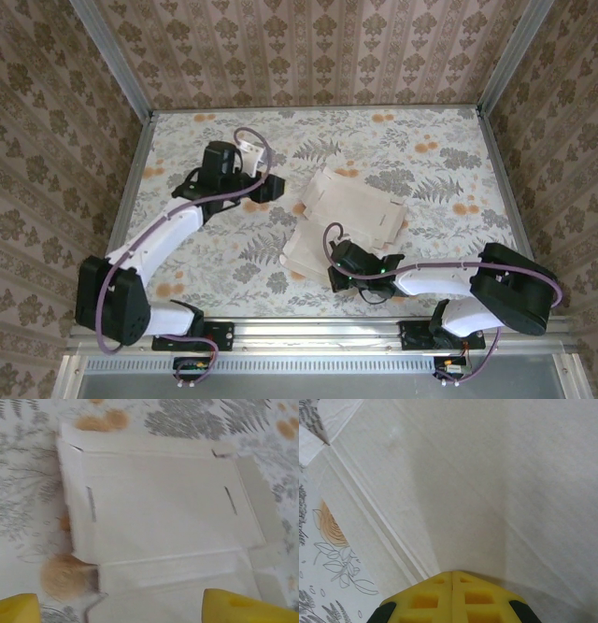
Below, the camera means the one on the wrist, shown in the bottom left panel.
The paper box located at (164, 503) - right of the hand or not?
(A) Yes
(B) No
(A)
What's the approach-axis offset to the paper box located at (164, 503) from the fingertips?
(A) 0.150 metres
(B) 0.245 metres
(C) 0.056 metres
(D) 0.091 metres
(B)
